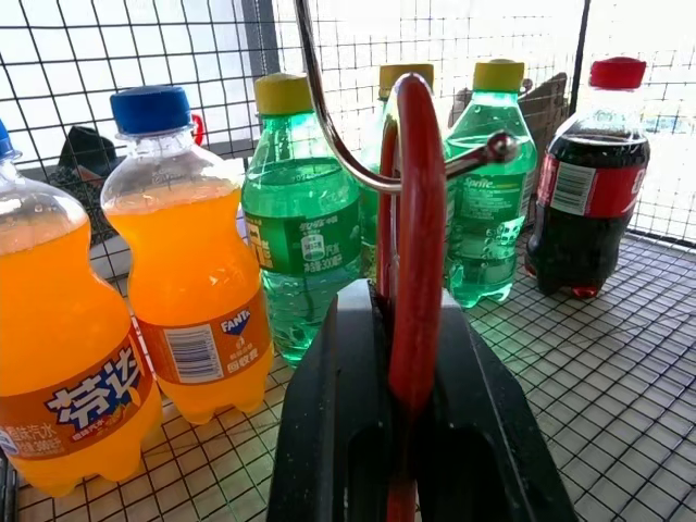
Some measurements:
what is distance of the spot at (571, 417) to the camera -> 246 mm or so.
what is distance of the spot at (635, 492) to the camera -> 203 mm or so.
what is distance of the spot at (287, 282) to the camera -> 251 mm or so.
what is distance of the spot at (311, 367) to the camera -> 69 mm or so.
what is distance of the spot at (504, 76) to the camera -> 279 mm or so.
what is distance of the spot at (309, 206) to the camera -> 230 mm or so.
